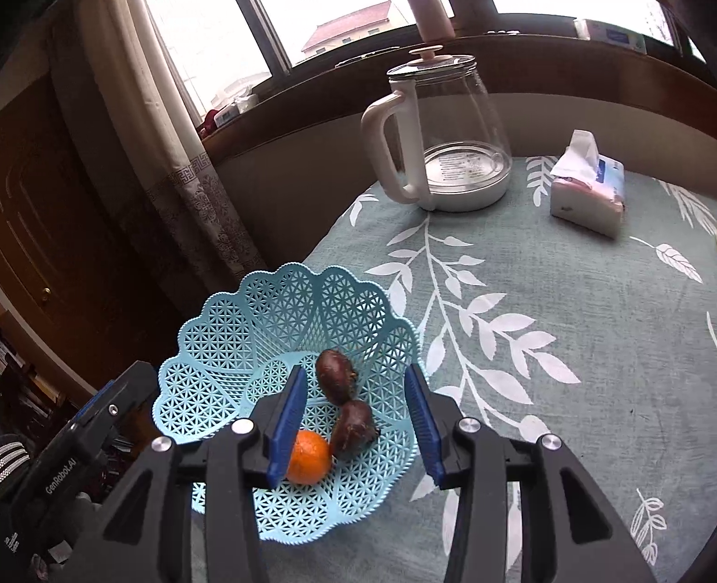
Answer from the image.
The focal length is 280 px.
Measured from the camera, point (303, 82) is 49.7cm away.
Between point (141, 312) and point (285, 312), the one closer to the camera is point (285, 312).
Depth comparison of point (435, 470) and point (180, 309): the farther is point (180, 309).
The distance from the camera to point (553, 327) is 19.0cm.
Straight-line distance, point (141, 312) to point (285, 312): 157.9cm.
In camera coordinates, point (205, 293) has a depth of 128.6cm.
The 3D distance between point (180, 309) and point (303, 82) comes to 138.7cm.
